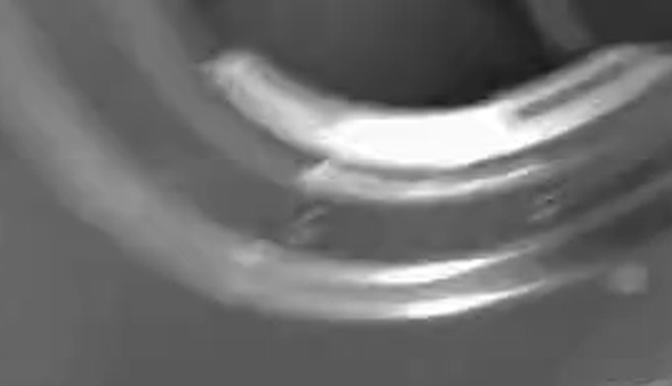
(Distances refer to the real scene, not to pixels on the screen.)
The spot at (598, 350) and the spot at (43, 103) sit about 50.5 cm from each other.
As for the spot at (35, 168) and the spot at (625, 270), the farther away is the spot at (625, 270).
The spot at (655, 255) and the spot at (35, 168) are 45.2 cm apart.
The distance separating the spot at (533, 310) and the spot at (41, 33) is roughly 41.0 cm.
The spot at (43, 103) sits 36.8 cm from the camera.
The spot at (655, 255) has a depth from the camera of 63.3 cm.
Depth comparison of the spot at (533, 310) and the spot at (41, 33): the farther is the spot at (533, 310).
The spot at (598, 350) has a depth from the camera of 69.6 cm.
